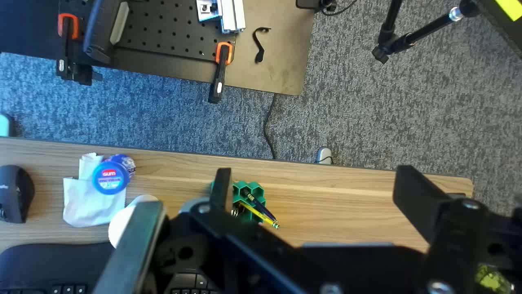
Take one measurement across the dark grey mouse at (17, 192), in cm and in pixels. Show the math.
Physical size ≈ 9.9 cm
Edges: (17, 166), (17, 223)
Apparent size = 223 − 166 = 57 px
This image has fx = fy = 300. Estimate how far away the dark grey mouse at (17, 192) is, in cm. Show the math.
Distance from the camera = focal length × physical size ÷ apparent size = 300 × 9.9 ÷ 57 = 52.1 cm
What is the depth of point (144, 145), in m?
1.28
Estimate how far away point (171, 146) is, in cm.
129.8
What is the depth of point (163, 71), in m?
0.56
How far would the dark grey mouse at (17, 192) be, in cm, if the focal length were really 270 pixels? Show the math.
Distance from the camera = focal length × physical size ÷ apparent size = 270 × 9.9 ÷ 57 = 46.9 cm
